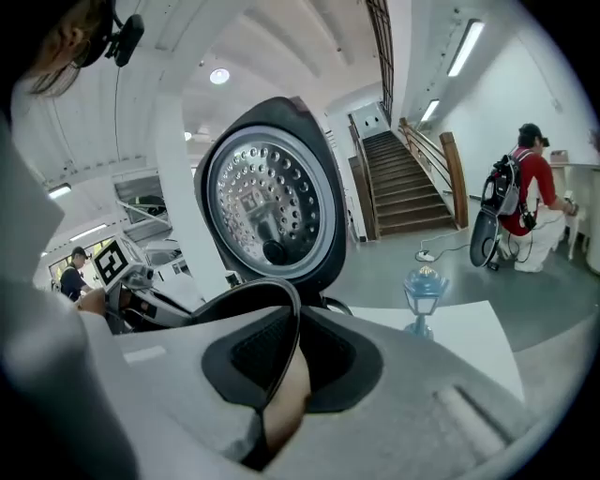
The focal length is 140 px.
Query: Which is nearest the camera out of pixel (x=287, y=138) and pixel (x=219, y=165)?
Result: Pixel (x=287, y=138).
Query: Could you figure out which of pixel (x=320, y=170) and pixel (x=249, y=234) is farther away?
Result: Pixel (x=249, y=234).
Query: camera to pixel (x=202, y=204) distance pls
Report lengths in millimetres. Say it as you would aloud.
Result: Two hundred forty-one millimetres.
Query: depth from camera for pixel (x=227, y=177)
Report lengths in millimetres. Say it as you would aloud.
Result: Two hundred four millimetres.
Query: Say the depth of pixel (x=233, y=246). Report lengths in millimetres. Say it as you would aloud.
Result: Two hundred sixty-five millimetres.
